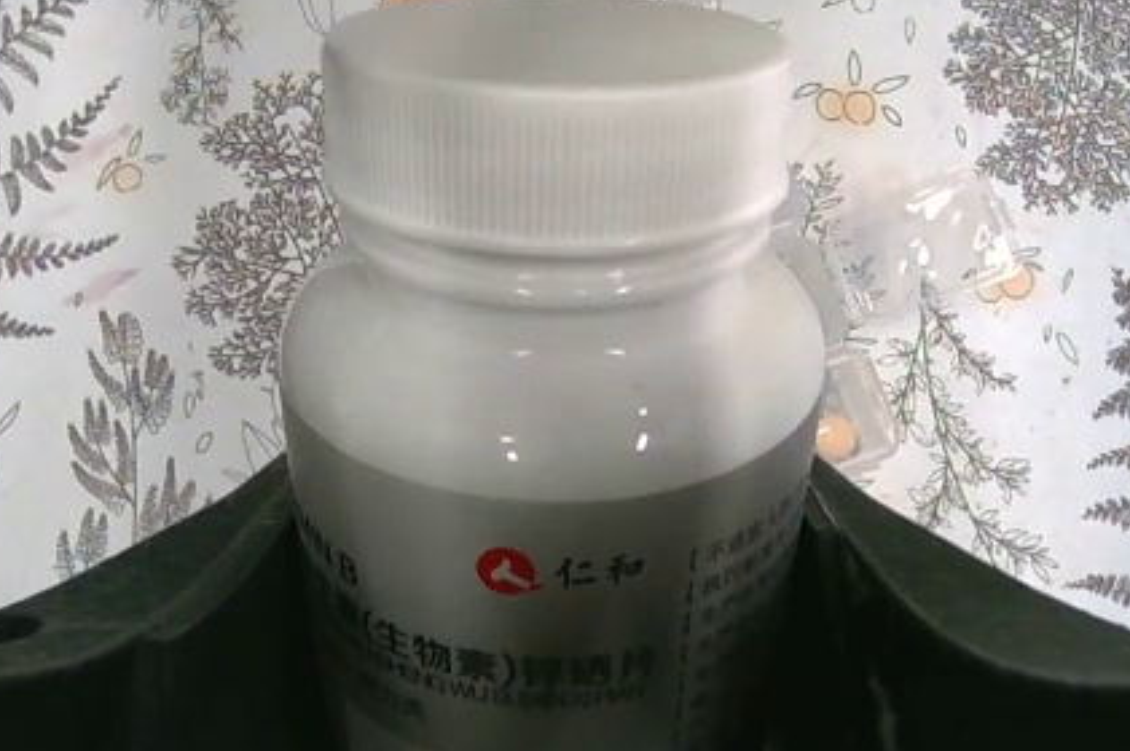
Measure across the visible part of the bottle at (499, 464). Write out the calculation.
Physical size ≈ 4.5 cm
Opposite edges: (291, 464), (809, 464)
Apparent size = 809 - 291 = 518 px
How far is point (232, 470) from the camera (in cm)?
25.6
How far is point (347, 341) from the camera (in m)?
0.084
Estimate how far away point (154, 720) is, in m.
0.070
